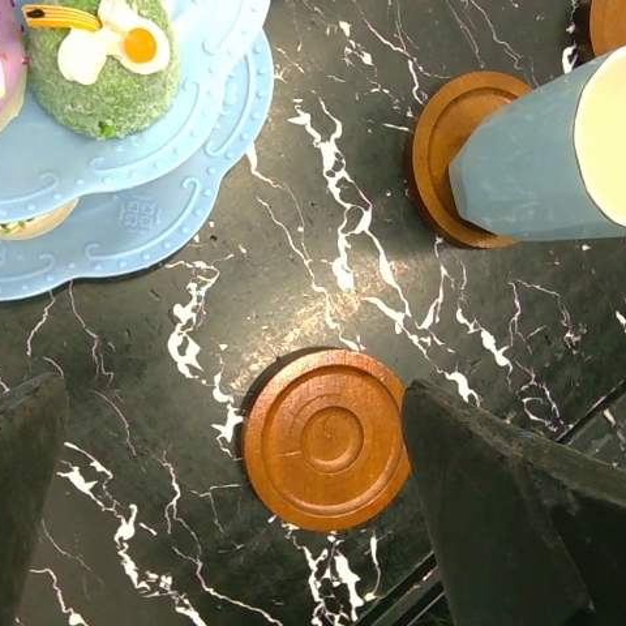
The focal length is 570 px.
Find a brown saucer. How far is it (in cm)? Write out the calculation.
Pixel: (326, 462)
Endpoints: (318, 351), (331, 531)
Span in the image = √((331 − 318)² + (531 − 351)²) = 180 px
Physical span ≈ 10.9 cm
Distance = focal length × physical span ÷ span in the image = 570 × 10.9 ÷ 180 = 34.5 cm
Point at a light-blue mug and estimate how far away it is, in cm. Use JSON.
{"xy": [587, 163], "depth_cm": 23.8}
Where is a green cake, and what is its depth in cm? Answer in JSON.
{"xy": [107, 110], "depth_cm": 19.2}
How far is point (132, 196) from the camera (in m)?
0.30
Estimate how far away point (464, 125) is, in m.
0.35
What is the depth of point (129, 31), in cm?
17.8
